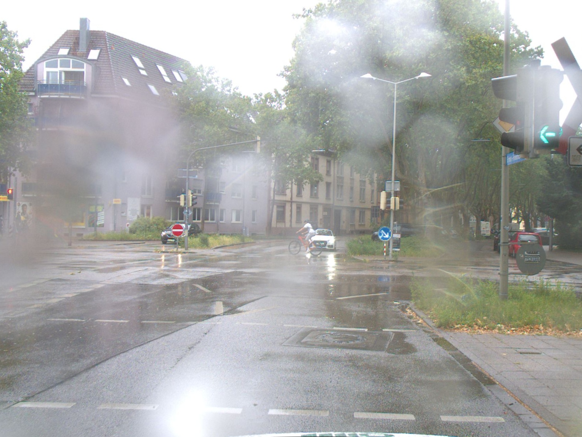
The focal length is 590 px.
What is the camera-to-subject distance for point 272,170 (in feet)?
226

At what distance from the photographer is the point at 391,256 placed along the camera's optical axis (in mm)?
29003

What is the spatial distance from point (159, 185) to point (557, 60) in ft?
175

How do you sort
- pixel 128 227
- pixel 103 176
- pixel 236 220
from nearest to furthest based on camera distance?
pixel 128 227 < pixel 103 176 < pixel 236 220

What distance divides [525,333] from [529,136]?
3078 millimetres

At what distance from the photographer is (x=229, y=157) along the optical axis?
58.8 metres

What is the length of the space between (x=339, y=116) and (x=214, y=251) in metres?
10.3

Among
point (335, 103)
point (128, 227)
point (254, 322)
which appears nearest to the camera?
point (254, 322)

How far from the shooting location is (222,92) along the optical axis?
54748 mm

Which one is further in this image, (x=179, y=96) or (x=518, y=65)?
(x=179, y=96)

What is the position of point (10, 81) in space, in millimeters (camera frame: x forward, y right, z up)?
(37044, -17315, 8086)

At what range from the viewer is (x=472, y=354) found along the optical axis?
694cm

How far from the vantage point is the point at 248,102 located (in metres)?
57.8

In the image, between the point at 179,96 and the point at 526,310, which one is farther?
the point at 179,96

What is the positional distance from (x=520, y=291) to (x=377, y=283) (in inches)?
643

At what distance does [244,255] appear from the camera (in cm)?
2994

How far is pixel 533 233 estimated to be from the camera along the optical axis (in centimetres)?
652

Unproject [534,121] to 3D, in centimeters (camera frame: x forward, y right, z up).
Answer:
(653, 276, 105)

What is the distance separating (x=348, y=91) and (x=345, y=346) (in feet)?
47.8

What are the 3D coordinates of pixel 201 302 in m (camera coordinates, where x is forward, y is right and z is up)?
(29.42, -4.45, -3.98)

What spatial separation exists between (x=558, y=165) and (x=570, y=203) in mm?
36931

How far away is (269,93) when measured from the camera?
63.3 meters

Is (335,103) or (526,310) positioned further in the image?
(335,103)
